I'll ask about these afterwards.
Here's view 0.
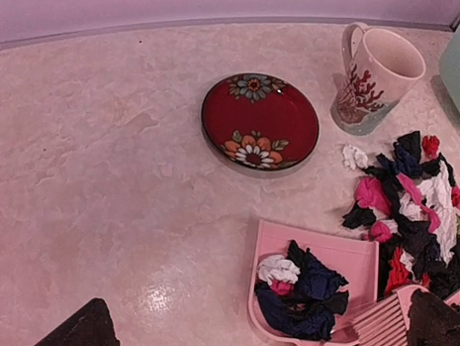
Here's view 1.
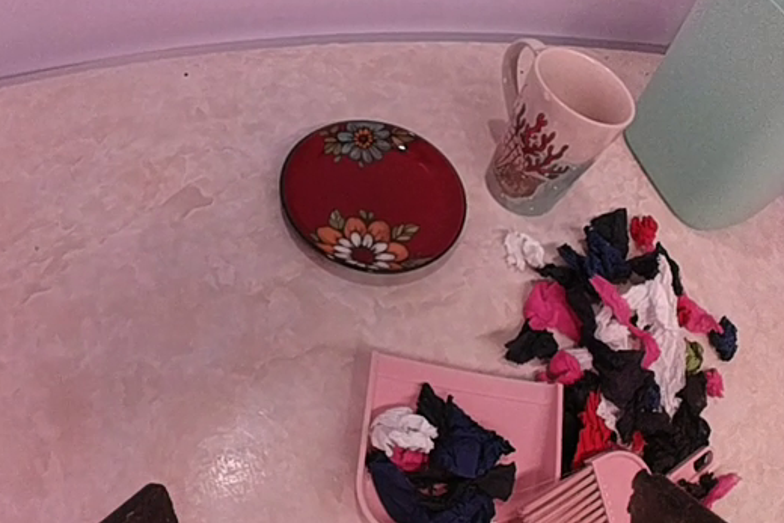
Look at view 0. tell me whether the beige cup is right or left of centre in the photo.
right
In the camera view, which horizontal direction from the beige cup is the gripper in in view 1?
left
